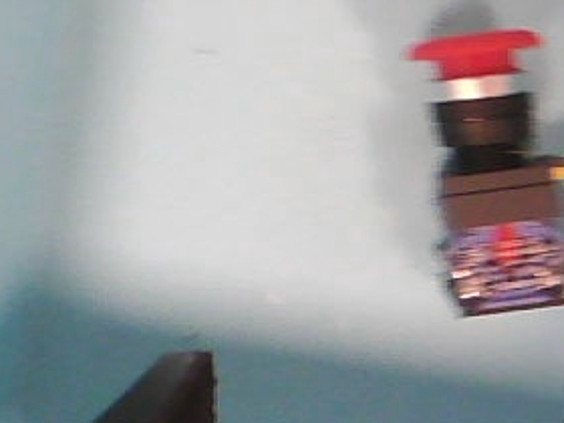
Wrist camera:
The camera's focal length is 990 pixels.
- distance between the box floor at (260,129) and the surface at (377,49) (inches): 1.7
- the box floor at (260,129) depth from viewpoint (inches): 11.7
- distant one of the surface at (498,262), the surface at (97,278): surface at (97,278)
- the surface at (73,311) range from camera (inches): 12.1
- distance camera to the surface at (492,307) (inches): 10.5
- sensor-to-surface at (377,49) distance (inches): 11.5
